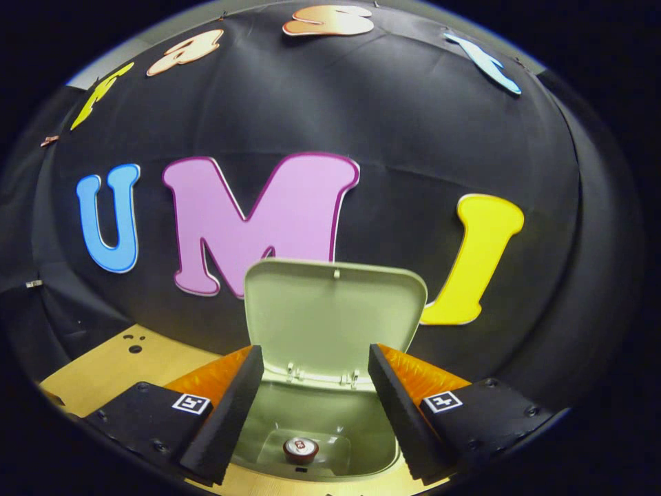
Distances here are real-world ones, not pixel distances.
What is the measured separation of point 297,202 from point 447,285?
0.302 m

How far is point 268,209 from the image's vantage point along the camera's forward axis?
12.90 inches

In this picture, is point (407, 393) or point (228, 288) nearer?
point (407, 393)

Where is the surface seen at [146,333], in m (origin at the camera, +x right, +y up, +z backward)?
(-0.700, -0.371, -0.567)

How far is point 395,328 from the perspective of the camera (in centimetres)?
21.5

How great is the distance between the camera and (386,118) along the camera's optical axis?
272mm

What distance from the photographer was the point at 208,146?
0.969 feet

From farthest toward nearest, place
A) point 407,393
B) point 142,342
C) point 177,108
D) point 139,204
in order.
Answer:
point 142,342 → point 139,204 → point 177,108 → point 407,393

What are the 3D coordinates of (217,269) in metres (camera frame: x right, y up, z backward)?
(-0.207, -0.045, -0.372)

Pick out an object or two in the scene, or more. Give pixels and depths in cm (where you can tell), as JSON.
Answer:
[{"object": "open garbage bin", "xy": [321, 430]}, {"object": "pop can", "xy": [300, 449]}, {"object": "upright lid", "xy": [333, 313], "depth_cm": 21.6}]

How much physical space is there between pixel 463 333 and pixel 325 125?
53.3cm

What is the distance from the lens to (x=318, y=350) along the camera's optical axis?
23.1cm

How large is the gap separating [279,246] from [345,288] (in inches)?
7.01

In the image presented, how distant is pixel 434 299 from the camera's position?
1.209 feet

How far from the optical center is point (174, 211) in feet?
1.094

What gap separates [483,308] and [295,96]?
567 millimetres

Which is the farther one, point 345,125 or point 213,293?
point 213,293

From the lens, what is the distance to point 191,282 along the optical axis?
0.389m
